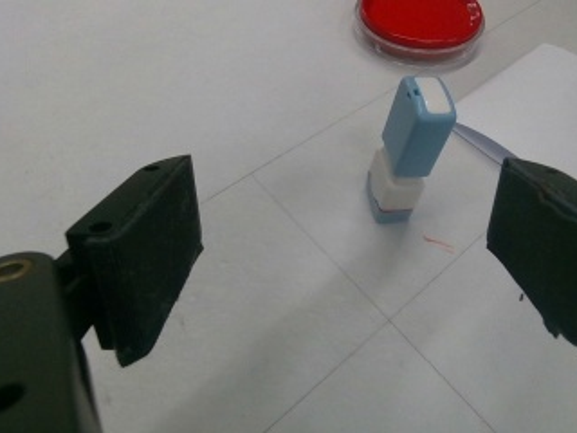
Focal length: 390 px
the small light-blue block near (421,121) longest dimension: 35 mm
